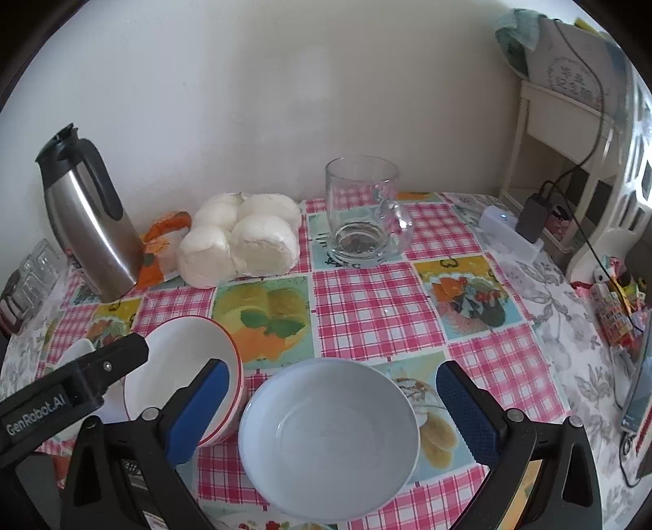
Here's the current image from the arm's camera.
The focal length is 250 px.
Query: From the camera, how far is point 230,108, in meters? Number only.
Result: 0.301
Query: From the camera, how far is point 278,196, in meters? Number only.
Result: 0.290
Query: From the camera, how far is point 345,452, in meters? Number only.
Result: 0.147
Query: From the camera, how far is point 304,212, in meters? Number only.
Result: 0.385
